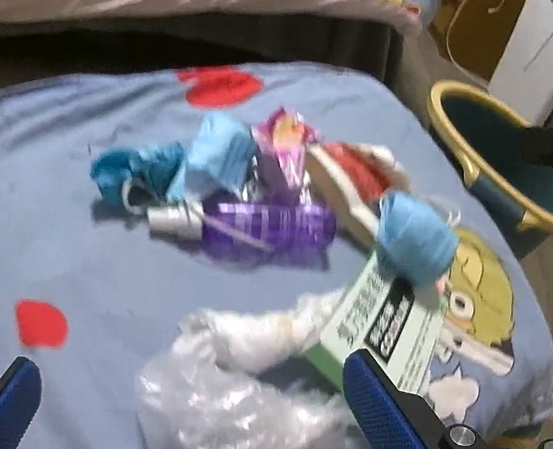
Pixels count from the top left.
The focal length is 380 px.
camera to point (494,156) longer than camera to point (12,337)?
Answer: Yep
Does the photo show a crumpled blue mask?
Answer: Yep
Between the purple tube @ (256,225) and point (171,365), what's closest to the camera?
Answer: Point (171,365), it seems.
